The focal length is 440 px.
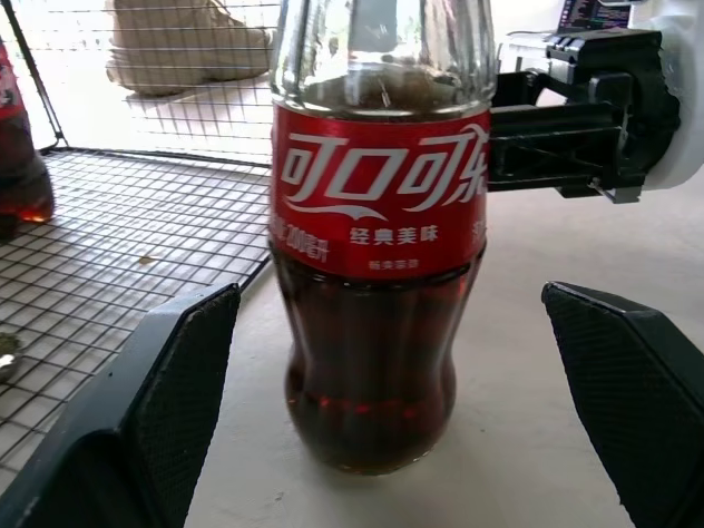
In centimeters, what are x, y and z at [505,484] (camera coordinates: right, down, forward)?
(4.9, 7.0, 13.8)

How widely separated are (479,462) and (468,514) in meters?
0.018

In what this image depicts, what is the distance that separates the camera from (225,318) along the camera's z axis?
8.7 cm

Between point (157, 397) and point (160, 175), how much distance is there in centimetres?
29.4

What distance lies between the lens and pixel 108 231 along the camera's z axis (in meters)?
0.258

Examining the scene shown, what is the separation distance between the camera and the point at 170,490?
0.209ft

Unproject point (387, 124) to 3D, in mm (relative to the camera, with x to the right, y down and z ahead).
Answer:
(7, -28, 88)

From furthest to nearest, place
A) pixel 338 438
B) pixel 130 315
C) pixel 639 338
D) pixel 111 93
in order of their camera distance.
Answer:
pixel 111 93 → pixel 130 315 → pixel 338 438 → pixel 639 338

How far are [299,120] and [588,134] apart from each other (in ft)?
0.272

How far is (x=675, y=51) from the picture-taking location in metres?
0.135

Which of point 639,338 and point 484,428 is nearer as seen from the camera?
point 639,338

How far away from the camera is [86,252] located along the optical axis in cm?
23.8

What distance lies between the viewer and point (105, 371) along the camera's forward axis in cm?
6.6

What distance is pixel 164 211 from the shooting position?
27.7cm

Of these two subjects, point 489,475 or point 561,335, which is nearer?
point 561,335

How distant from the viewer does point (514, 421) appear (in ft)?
0.512

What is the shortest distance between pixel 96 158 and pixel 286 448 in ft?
1.011

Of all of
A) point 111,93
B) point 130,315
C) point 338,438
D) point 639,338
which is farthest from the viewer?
point 111,93

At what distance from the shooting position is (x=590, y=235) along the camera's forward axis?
0.257m

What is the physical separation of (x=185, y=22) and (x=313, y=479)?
0.584 metres

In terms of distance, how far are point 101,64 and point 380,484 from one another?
0.575m

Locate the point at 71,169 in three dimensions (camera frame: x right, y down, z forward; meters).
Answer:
(-0.211, -0.071, 0.330)

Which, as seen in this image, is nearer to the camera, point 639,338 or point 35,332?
point 639,338
